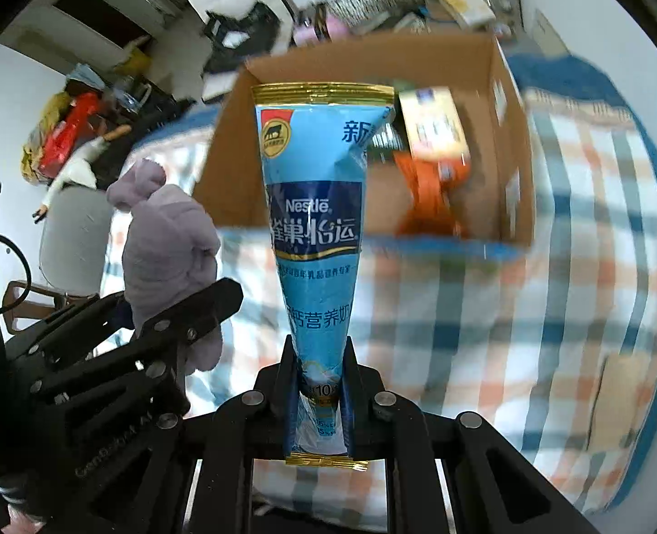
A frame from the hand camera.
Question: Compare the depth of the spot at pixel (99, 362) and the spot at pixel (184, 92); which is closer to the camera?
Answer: spot at pixel (99, 362)

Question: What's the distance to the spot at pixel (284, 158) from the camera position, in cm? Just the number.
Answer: 6.3

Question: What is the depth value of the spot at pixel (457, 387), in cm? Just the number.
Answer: 28.0

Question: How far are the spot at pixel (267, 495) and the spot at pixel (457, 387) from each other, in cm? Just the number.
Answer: 31.8

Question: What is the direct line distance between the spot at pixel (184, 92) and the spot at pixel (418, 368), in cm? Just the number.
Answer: 265.3

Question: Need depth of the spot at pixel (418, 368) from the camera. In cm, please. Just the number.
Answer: 29.6

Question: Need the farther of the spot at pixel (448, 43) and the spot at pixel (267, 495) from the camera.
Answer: spot at pixel (267, 495)

